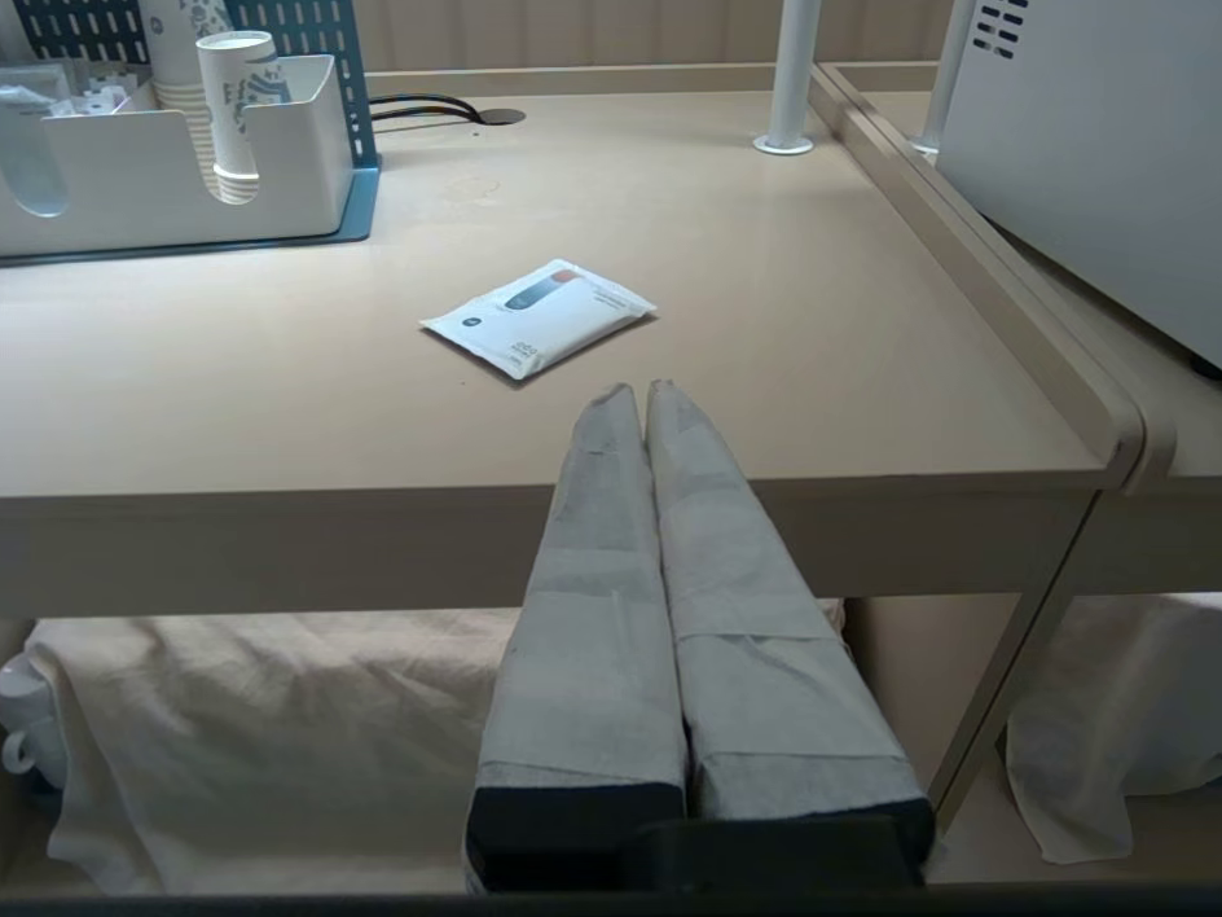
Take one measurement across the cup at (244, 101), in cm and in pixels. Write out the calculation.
Real span: about 5.7 cm
Endpoints: (209, 108), (290, 94)
Apparent span = sqrt((290 - 209)^2 + (108 - 94)^2) = 82 px
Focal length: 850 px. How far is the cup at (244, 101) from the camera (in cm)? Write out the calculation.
Depth = focal length * real span / apparent span = 850 * 5.7 / 82 = 59.1 cm
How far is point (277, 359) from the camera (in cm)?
52.6
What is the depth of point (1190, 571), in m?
0.488
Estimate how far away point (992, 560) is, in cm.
47.9
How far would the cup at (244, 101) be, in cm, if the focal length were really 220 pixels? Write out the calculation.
Depth = focal length * real span / apparent span = 220 * 5.7 / 82 = 15.3 cm
